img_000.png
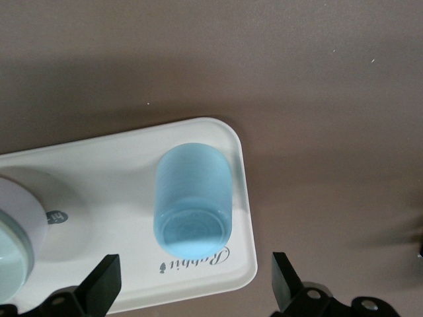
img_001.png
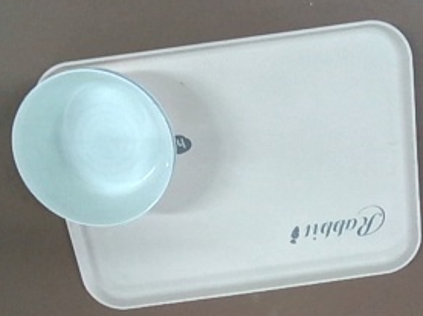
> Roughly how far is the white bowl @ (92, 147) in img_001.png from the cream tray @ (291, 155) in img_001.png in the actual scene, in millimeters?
Around 164 millimeters.
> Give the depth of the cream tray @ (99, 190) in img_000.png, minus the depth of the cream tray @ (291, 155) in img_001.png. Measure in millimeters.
-251 millimeters.
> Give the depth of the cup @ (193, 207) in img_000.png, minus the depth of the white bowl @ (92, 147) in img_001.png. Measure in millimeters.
-313 millimeters.
